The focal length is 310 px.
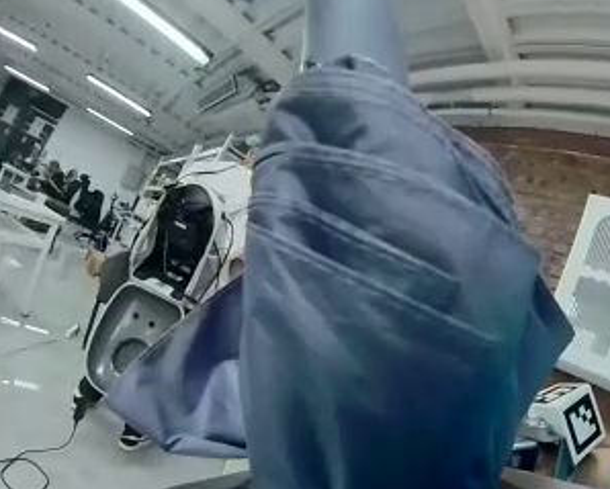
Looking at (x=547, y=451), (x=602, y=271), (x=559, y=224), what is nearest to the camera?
(x=547, y=451)

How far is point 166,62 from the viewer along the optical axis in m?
3.714

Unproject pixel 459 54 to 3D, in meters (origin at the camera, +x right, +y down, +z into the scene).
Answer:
(0.945, -1.324, 1.835)

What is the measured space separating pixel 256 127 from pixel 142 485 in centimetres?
378.2

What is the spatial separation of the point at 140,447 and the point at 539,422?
1752 millimetres

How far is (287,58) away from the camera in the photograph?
2826 millimetres

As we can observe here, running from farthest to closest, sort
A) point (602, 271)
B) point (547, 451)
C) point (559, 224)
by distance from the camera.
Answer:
point (559, 224), point (602, 271), point (547, 451)

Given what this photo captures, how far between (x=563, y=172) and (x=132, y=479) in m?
2.550

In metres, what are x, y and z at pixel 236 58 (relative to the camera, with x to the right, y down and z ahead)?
(-0.743, -1.930, 3.166)

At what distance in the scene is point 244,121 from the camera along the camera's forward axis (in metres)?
3.922

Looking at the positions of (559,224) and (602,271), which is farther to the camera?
(559,224)

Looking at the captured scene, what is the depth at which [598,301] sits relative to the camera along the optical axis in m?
0.727

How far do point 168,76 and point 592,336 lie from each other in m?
5.032

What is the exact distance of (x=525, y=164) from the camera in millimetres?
1462

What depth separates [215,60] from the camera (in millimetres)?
3334

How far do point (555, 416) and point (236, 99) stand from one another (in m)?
3.847

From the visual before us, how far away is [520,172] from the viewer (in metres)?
1.456

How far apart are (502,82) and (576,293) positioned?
1.283 meters

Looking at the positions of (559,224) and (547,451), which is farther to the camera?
(559,224)

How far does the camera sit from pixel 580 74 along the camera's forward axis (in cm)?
101.8

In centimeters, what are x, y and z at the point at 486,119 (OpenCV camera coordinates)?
(107.7, -83.6, 173.5)

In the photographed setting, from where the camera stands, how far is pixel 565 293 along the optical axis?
807 millimetres
